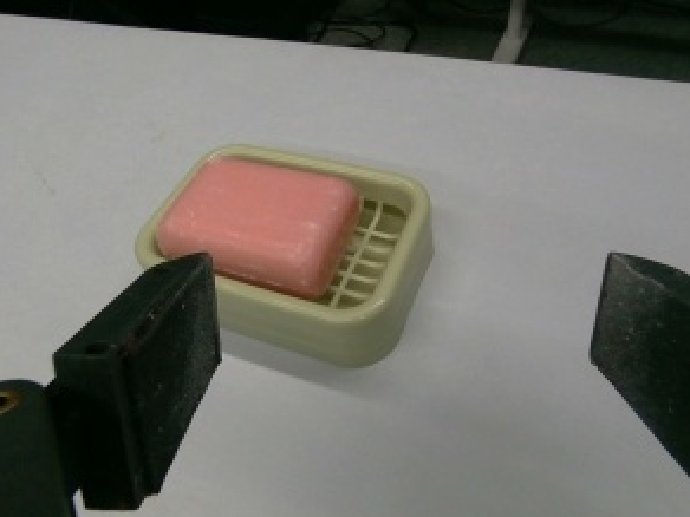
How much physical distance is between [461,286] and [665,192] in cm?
12.0

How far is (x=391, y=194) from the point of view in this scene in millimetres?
239

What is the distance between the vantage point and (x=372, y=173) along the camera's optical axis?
0.242 m

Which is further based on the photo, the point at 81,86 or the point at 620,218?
the point at 81,86

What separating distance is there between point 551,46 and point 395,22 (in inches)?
20.59

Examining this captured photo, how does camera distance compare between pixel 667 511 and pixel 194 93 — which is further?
pixel 194 93

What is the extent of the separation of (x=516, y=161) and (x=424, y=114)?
0.223 feet

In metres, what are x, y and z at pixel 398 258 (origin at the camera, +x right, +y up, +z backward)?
(0.022, 0.000, -0.208)

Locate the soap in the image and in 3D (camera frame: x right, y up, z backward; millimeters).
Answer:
(258, 223), at (-35, 14, -213)

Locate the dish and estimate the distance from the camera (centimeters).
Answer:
[395,310], 20.8 centimeters

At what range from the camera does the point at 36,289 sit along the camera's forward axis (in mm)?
267

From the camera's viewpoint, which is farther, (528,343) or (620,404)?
(528,343)

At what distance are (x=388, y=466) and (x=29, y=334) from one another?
18.2cm

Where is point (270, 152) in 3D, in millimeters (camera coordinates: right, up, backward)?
(-37, 54, -261)

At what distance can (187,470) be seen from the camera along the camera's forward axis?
198 millimetres

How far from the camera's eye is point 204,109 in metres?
0.348

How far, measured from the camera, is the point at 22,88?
39.5 centimetres

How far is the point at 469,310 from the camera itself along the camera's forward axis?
22.6cm

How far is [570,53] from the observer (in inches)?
60.96
